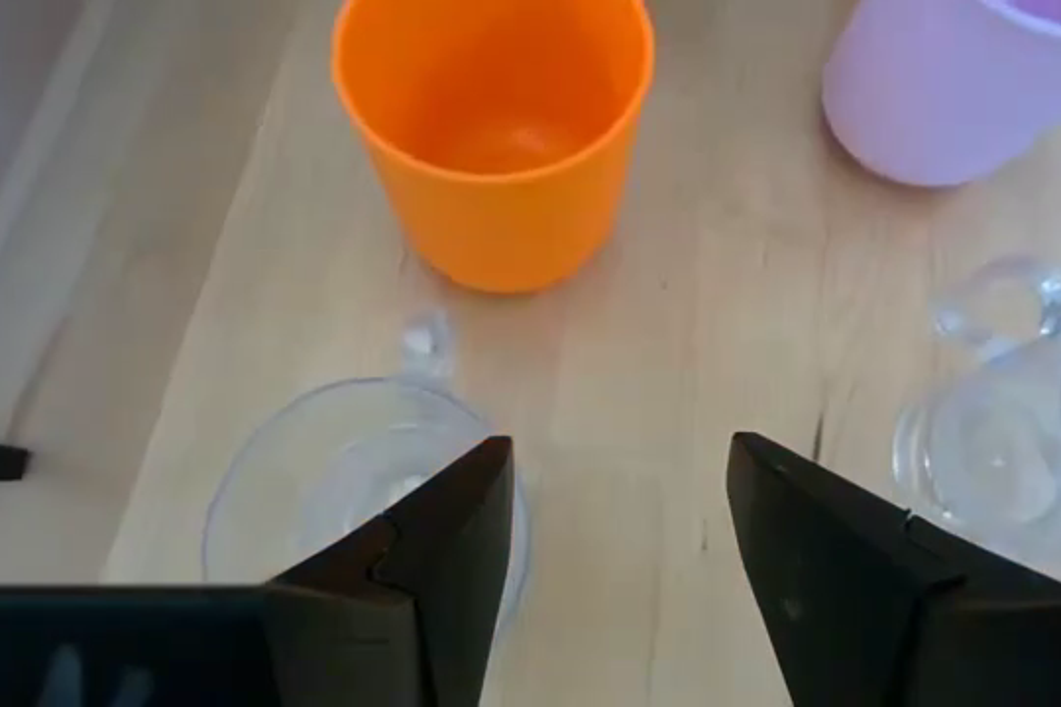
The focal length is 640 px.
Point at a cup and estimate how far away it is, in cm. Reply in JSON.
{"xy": [959, 75], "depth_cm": 20.2}
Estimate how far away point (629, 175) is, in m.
0.264
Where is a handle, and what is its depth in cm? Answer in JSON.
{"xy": [1014, 268], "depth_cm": 25.7}
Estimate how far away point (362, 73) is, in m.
0.181
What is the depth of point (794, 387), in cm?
24.1
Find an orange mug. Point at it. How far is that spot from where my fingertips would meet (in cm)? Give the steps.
Where the fingertips would meet: pixel (610, 472), depth: about 11.0 cm
Orange mug: pixel (492, 87), depth: about 23.4 cm
Ahead = object depth - fingertip depth = 23.4 - 11.0 = 12.4 cm
Right of the fingertips: about -3.2 cm
Down from the fingertips: about -12.0 cm
Straight-line distance = sqrt(ahead^2 + right^2 + down^2) = sqrt(12.4^2 + (-3.2)^2 + (-12.0)^2) = 17.5 cm
